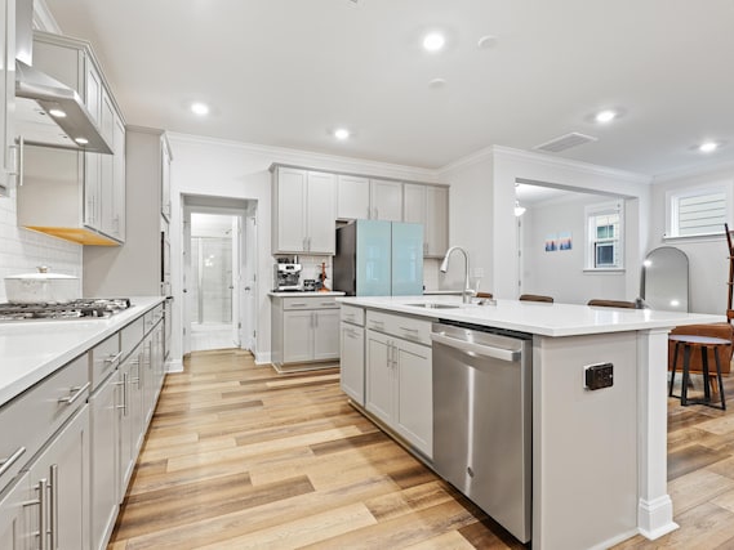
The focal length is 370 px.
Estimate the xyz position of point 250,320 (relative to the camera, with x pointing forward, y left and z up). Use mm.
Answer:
(5351, 1668, -647)

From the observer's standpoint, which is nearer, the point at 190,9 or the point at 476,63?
the point at 190,9

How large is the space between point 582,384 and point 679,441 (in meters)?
1.81

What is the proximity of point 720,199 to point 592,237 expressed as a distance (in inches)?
80.2

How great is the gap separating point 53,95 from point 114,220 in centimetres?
161

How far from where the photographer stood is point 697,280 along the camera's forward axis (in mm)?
5731

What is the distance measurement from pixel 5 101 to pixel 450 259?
5082mm

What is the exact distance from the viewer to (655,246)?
6.17 meters

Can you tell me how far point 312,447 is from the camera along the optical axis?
2.43m

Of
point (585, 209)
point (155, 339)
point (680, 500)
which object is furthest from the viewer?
point (585, 209)

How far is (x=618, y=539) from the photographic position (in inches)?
61.4

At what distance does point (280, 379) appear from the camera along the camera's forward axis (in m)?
4.05

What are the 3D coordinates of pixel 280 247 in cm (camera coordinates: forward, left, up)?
(464, 108, 34)

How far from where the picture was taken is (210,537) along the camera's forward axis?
1588 mm

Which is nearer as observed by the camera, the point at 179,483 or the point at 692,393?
the point at 179,483

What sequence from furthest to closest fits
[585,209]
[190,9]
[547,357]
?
[585,209] > [190,9] > [547,357]

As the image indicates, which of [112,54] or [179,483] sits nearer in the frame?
[179,483]

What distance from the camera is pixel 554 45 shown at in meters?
2.73

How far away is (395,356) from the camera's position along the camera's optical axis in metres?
2.43

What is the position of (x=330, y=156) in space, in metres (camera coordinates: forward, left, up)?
(5.23, 0.51, 1.66)

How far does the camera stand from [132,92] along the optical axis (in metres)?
3.41

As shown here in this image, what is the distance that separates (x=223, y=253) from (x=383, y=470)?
685 cm

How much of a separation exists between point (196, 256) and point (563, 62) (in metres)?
7.17
